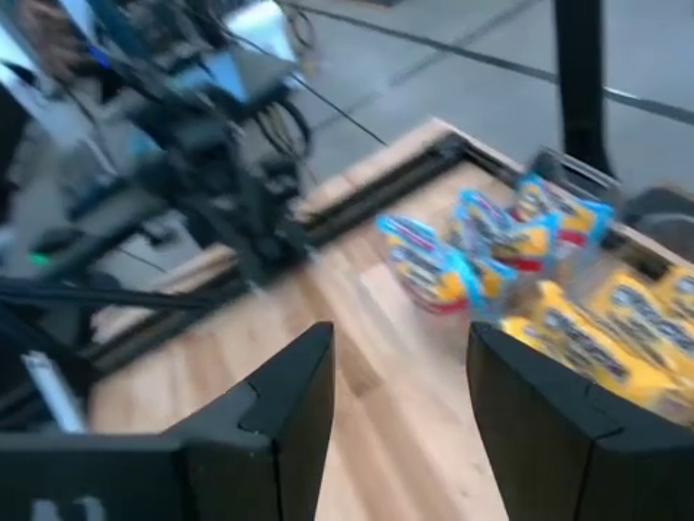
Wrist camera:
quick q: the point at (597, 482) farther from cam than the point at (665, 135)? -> nope
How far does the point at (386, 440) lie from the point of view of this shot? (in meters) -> 0.504
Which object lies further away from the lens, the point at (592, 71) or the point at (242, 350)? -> point at (592, 71)
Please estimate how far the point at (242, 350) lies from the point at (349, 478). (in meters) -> 0.269
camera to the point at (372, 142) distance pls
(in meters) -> 2.777
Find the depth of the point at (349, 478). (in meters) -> 0.489
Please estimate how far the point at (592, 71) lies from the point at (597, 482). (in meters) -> 1.624
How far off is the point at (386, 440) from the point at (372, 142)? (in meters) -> 2.444
